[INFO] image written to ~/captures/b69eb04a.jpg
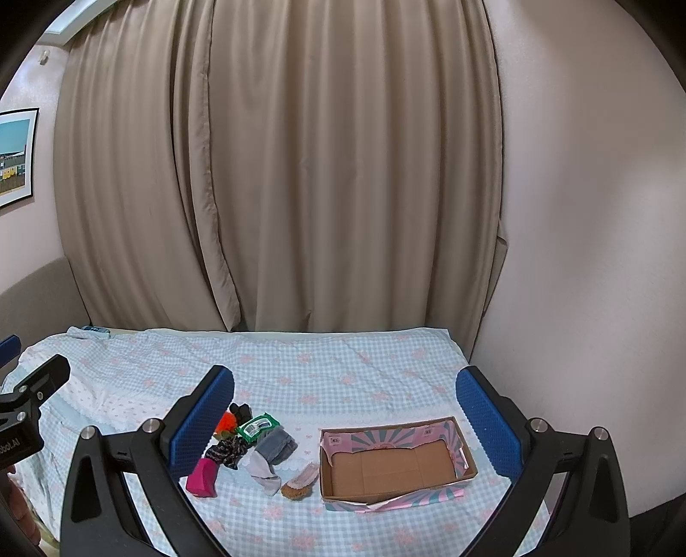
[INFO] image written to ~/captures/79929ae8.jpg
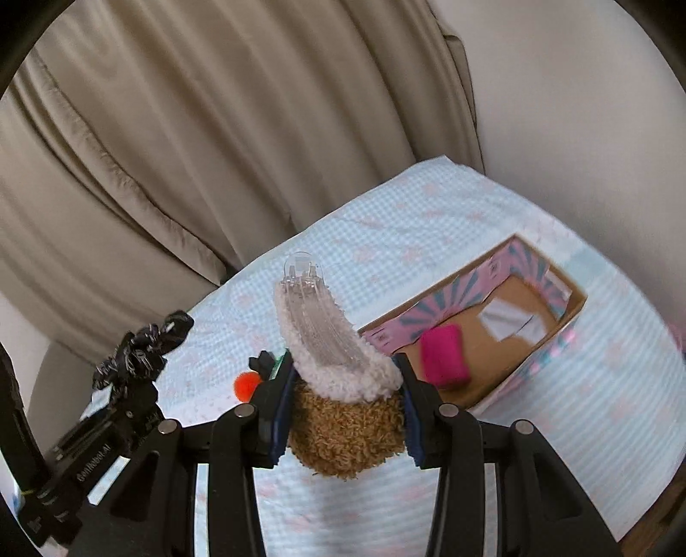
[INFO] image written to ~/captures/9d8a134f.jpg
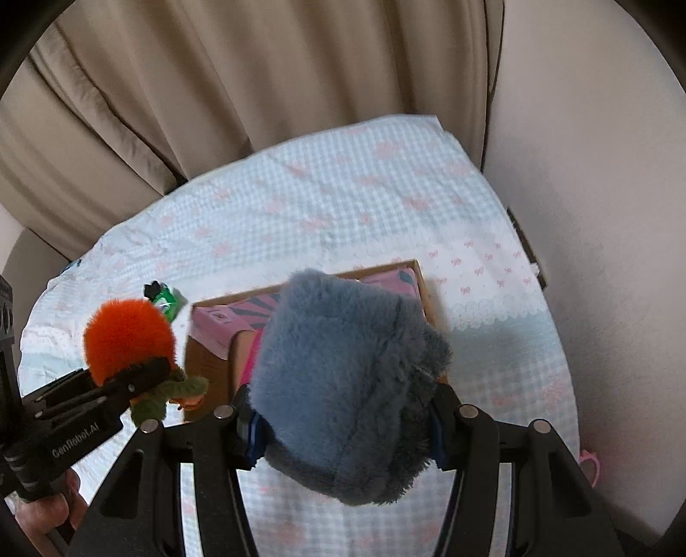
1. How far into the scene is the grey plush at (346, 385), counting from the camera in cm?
about 7.6 cm
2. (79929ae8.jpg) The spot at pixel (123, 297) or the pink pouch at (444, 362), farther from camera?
the spot at pixel (123, 297)
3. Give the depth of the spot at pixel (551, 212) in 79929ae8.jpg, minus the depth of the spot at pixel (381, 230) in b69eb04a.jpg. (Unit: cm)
-31.8 cm
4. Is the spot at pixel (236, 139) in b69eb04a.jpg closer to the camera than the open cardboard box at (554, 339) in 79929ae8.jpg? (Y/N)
N
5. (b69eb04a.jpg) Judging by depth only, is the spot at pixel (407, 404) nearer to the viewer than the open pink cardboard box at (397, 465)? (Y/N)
N
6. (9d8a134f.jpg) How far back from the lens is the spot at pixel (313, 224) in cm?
about 46.6 cm
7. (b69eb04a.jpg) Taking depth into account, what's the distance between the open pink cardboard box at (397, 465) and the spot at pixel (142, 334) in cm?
about 115.7 cm
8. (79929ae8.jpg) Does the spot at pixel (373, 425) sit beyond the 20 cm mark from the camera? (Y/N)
N
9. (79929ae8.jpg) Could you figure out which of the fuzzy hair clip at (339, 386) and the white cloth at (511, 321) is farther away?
the white cloth
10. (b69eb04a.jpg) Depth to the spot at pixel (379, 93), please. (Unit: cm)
about 68.3 cm
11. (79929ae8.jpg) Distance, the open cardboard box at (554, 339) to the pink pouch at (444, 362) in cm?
about 16.6 cm
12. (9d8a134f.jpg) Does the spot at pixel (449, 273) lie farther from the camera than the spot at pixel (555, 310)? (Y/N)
N
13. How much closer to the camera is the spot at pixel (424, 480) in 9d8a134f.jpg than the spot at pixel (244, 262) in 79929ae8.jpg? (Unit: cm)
63.1 cm
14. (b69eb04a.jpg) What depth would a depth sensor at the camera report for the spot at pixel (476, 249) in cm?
about 94.3 cm
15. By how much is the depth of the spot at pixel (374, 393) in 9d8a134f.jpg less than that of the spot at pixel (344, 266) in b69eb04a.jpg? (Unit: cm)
91.4 cm
